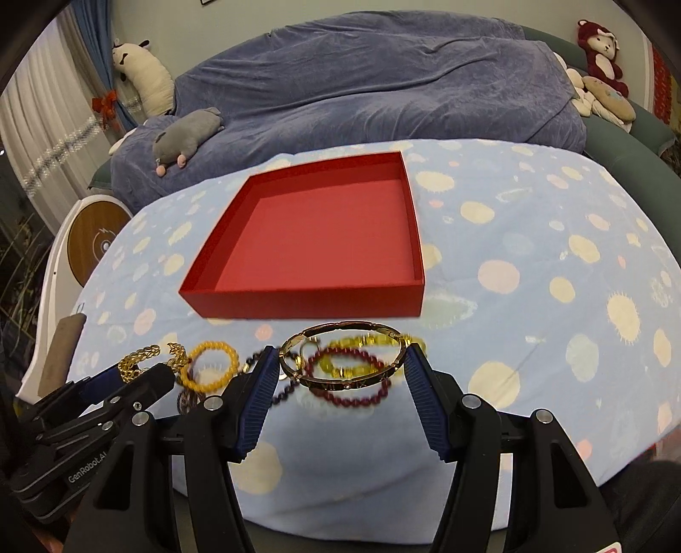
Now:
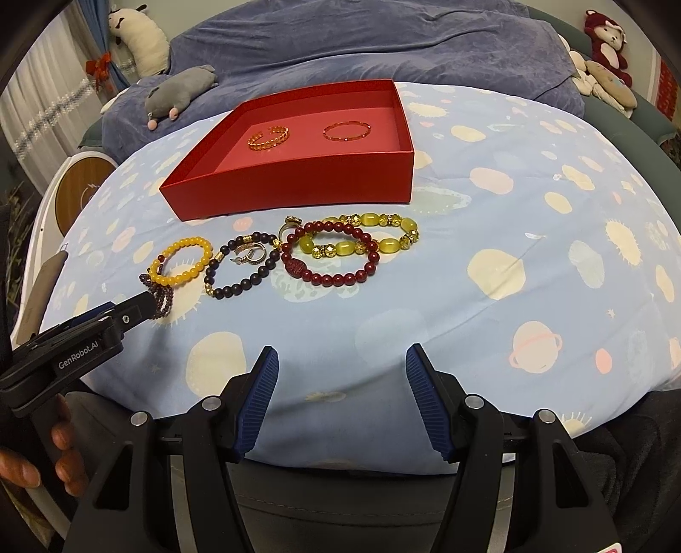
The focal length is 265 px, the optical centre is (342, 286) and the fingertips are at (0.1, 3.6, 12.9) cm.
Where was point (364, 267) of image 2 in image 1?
[378, 392]
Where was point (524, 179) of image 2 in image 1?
[530, 267]
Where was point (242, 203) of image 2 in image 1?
[261, 312]
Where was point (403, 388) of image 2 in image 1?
[410, 489]
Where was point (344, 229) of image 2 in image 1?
[360, 356]
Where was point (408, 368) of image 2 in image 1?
[416, 474]
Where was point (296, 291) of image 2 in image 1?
[319, 410]
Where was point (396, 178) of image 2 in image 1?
[407, 299]
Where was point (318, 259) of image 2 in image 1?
[337, 380]
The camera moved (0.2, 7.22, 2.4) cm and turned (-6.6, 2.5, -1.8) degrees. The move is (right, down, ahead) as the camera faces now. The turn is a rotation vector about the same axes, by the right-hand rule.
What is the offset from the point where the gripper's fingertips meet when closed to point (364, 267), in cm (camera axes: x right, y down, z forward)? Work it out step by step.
In image 1: (378, 392)
Lens distortion: too large to triangulate
Depth ≈ 17.5 cm
Right of the camera = (x - centre x) · depth / focal length = (364 - 342) · 17.5 / 265 = 1.5 cm
Down from the camera = (y - centre y) · depth / focal length = (267 - 286) · 17.5 / 265 = -1.3 cm
From the fingertips = (right, down, depth) - fingertips = (1.5, -1.3, 17.5) - (0.1, 3.6, 12.9) = (1.4, -4.9, 4.6) cm
Is that point where the fingertips would close? no
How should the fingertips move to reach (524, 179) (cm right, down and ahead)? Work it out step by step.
In image 1: (530, 267)
Lens distortion: too large to triangulate
Depth ≈ 21.3 cm
Right of the camera ≈ 19.2 cm
Down from the camera ≈ -11.2 cm
From the fingertips = (right, down, depth) - fingertips = (19.2, -11.2, 21.3) - (0.1, 3.6, 12.9) = (19.1, -14.8, 8.4) cm
Is that point where the fingertips would close? no
